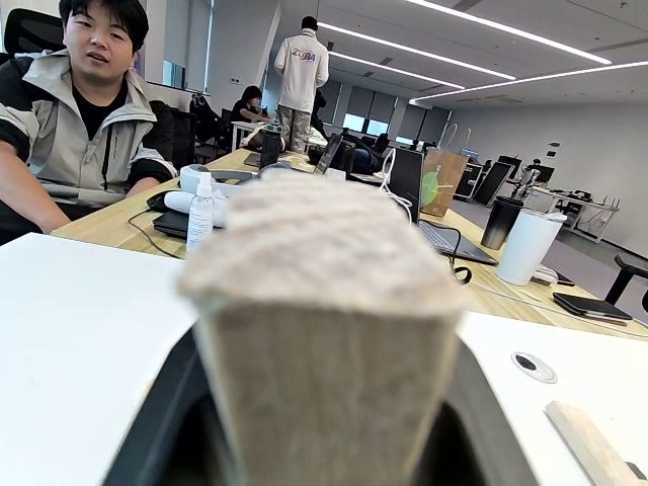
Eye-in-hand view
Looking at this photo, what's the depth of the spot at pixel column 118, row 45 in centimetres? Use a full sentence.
The spot at pixel column 118, row 45 appears at a camera distance of 79.9 cm.
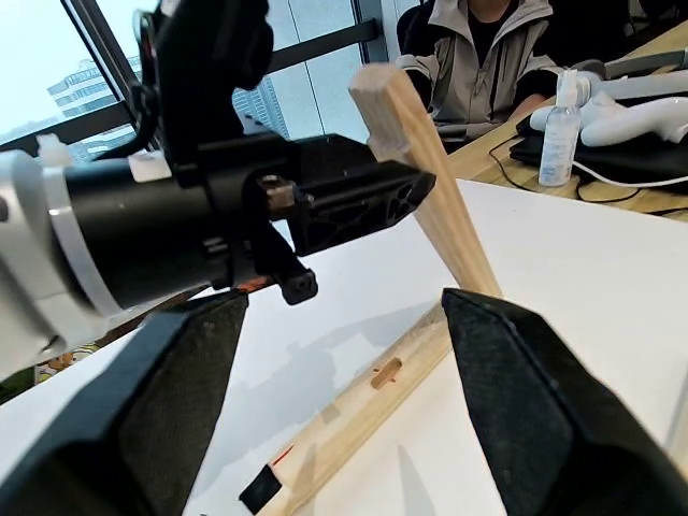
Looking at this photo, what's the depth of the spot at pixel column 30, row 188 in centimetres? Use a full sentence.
The spot at pixel column 30, row 188 appears at a camera distance of 9.9 cm.
